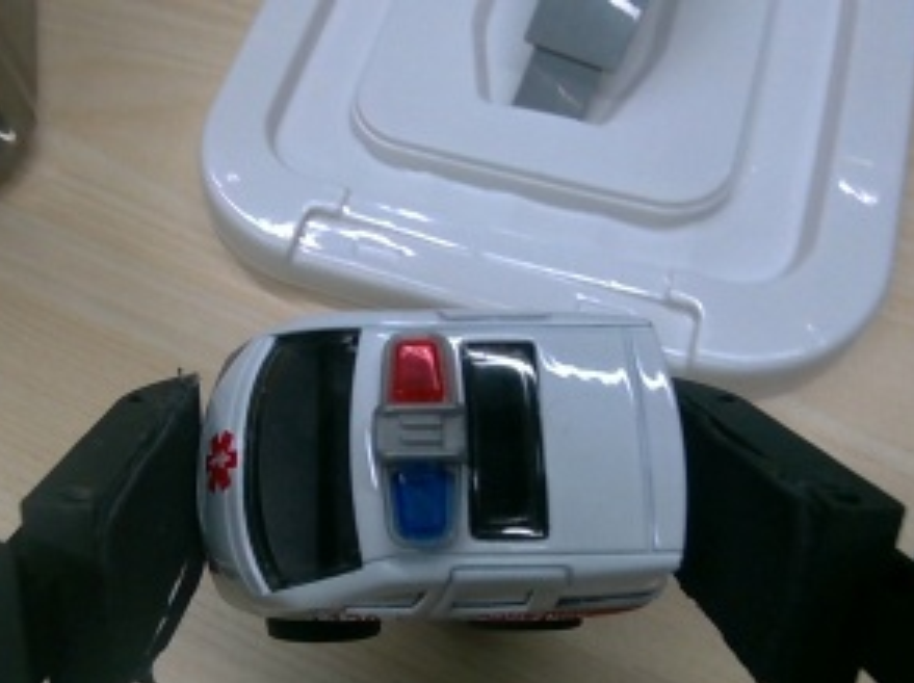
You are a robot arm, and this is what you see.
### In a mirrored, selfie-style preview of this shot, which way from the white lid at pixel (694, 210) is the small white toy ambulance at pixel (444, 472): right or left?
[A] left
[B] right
[B]

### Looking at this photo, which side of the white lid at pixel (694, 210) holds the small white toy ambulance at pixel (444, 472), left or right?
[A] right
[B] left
[B]

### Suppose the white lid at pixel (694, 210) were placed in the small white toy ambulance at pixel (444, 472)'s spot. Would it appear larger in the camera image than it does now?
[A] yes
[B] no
[A]

